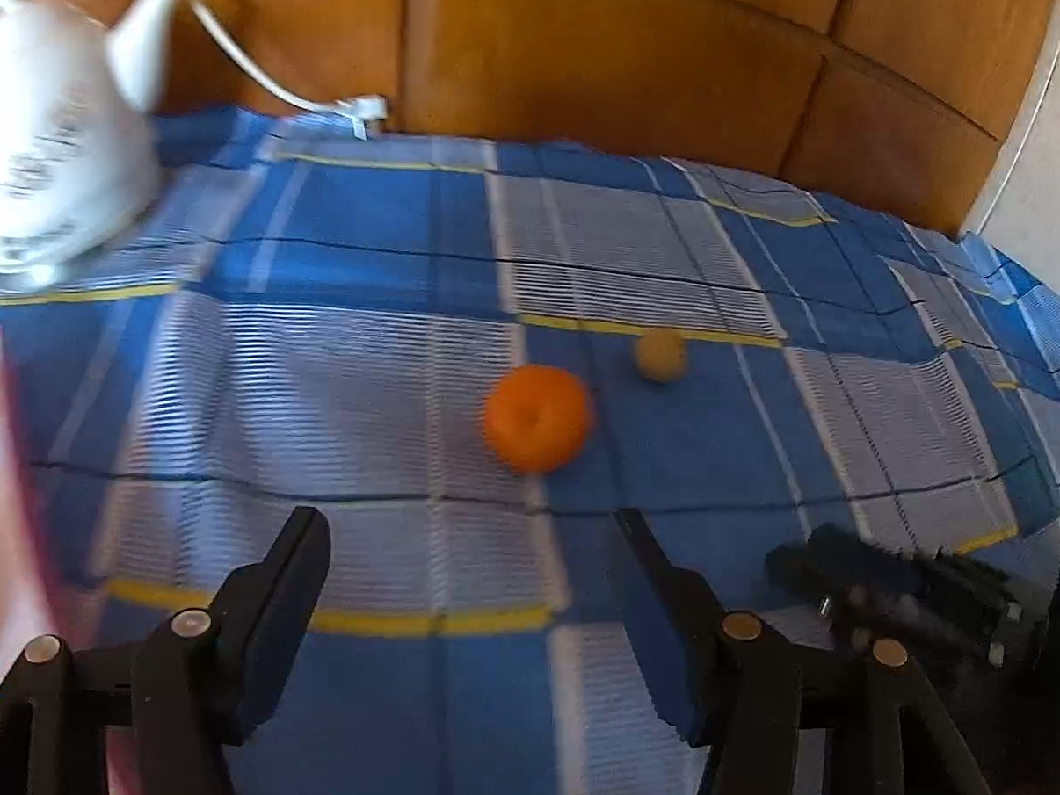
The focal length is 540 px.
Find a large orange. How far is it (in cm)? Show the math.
Position in the image: (539, 406)
Endpoints: (498, 455), (576, 378)
Span in pixels = √((576 - 498)² + (455 - 378)²) = 110 px
True span ≈ 4.2 cm
Depth = focal length × true span / span in pixels = 540 × 4.2 / 110 = 20.6 cm
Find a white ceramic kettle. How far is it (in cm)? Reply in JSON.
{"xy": [46, 144], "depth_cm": 21.0}
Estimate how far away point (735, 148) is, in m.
0.451
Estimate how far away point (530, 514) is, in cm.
20.3
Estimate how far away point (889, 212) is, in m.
0.495
